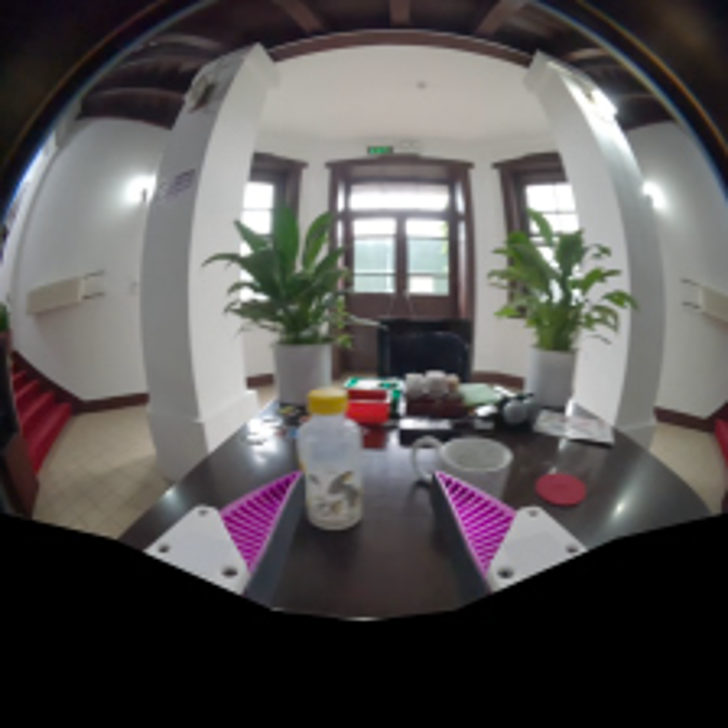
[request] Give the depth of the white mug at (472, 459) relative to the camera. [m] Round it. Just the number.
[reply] 0.36
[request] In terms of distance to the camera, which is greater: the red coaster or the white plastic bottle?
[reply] red coaster
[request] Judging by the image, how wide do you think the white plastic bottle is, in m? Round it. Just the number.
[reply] 0.06
